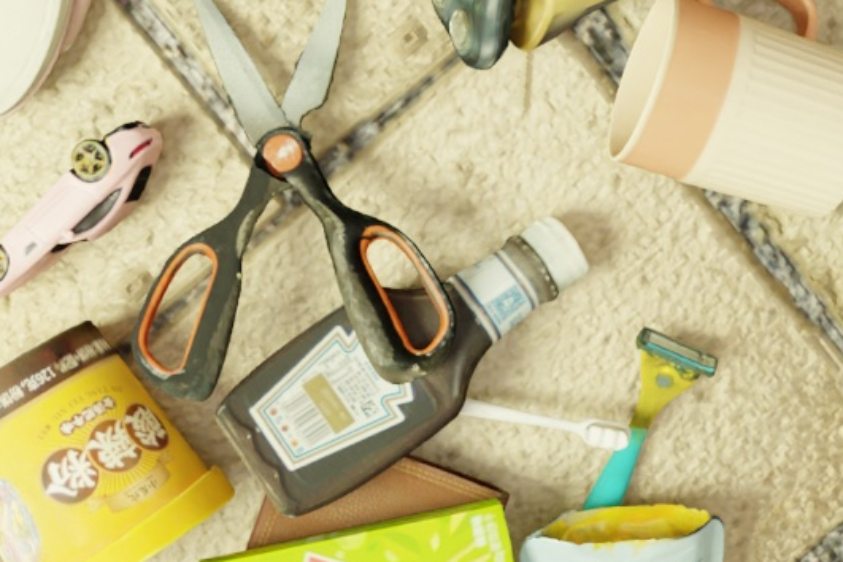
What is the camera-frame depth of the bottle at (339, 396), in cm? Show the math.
Opposite edges: (246, 465), (578, 244)
Real span across the view: about 19.8 cm
Span in pixels = sqrt((578 - 246)^2 + (465 - 244)^2) = 399 px
Focal length: about 1460 px
Depth = focal length * real span / span in pixels = 1460 * 19.8 / 399 = 72.5 cm
